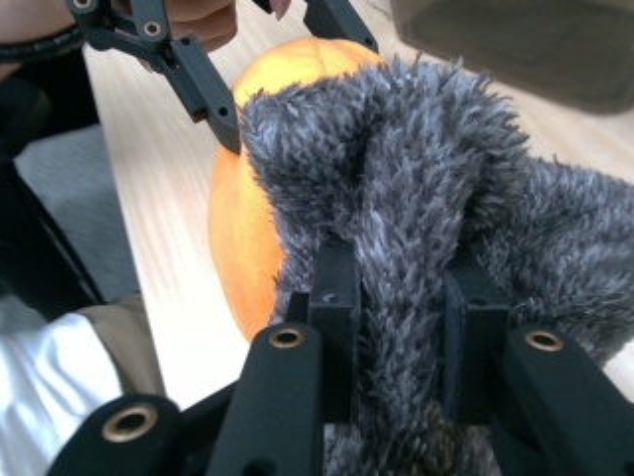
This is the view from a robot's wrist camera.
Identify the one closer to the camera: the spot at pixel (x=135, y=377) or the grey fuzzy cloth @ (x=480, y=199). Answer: grey fuzzy cloth @ (x=480, y=199)
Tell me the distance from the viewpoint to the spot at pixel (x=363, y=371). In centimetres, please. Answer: 7.9
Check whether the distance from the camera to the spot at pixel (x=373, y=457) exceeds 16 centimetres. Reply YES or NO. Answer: NO
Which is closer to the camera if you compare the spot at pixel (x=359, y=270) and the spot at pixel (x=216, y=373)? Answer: spot at pixel (x=359, y=270)
